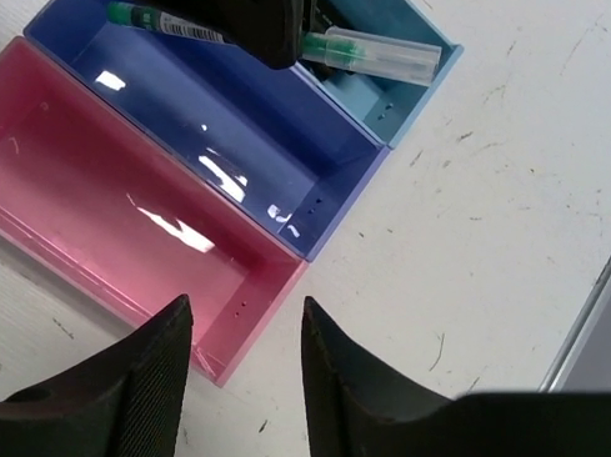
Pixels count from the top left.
Question: hmm, the barcode label... left of my hand or right?
Answer: left

Question: Lateral offset direction of the pink bin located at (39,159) relative to the TCP: left or right?
Answer: left

Question: Forward distance along the gripper's axis, fingertips to the barcode label? I need it in centimetres.
Answer: 8.9 cm

Question: Moving forward 7 cm along where it's aimed, does the hand stay short of the pink bin?
Answer: yes

